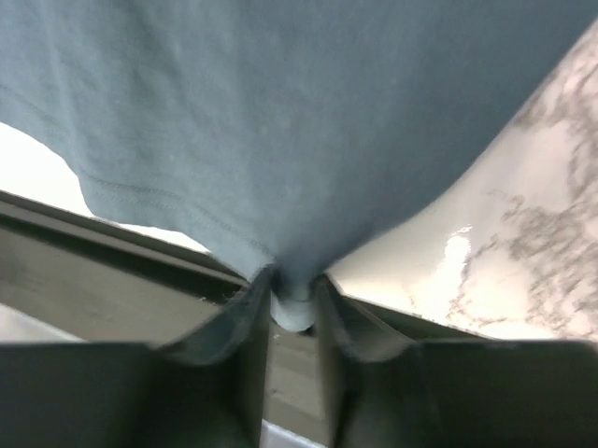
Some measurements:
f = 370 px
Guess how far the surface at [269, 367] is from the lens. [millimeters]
Around 208mm.

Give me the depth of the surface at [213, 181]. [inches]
Around 5.4in.

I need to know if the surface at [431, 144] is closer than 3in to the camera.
Nope.

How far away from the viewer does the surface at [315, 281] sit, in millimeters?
Around 145mm.

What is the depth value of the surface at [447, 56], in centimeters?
Around 8.6cm.

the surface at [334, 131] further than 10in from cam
Nope.

